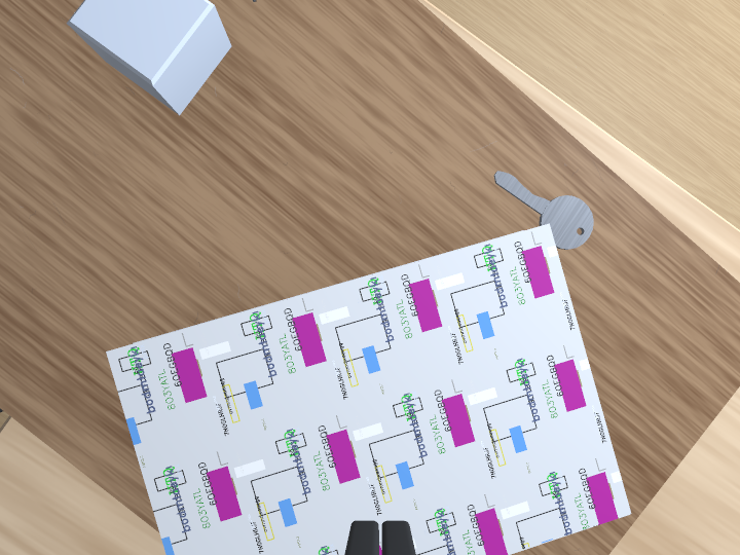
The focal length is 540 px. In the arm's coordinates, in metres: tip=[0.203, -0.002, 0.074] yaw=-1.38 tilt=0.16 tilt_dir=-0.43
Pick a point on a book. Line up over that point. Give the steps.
Book: at (379, 413)
Where the gripper would land: (358, 432)
Gap right in the image ≈ 0.010 m
Gap up in the image ≈ 0.008 m
Image right, in the arm's axes = (cos(yaw), sin(yaw)) = (cos(-1.38), sin(-1.38)) = (0.190, -0.982)
Image up, in the arm's axes = (-sin(yaw), cos(yaw)) = (0.982, 0.190)
Move = gap right × image right + gap up × image up = 0.010 × (0.190, -0.982) + 0.008 × (0.982, 0.190) = (0.010, -0.008) m
Target = tip + move = (0.203, -0.002) + (0.010, -0.008) = (0.213, -0.010) m
Length of the move = √(0.010² + (-0.008)²) = 0.013 m
Lined up to begin with (within 0.02 m)? 0.013 < 0.02, so yes
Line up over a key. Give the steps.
Key: at (554, 212)
Where the gripper would land: (358, 432)
Gap right in the image ≈ 0.104 m
Gap up in the image ≈ 0.104 m
Image right, in the arm's axes = (cos(yaw), sin(yaw)) = (cos(-1.38), sin(-1.38)) = (0.190, -0.982)
Image up, in the arm's axes = (-sin(yaw), cos(yaw)) = (0.982, 0.190)
Move = gap right × image right + gap up × image up = 0.104 × (0.190, -0.982) + 0.104 × (0.982, 0.190) = (0.122, -0.082) m
Target = tip + move = (0.203, -0.002) + (0.122, -0.082) = (0.325, -0.084) m
Length of the move = √(0.122² + (-0.082)²) = 0.147 m
Lined up to begin with (within 0.02 m)? 0.147 ≥ 0.02, so no
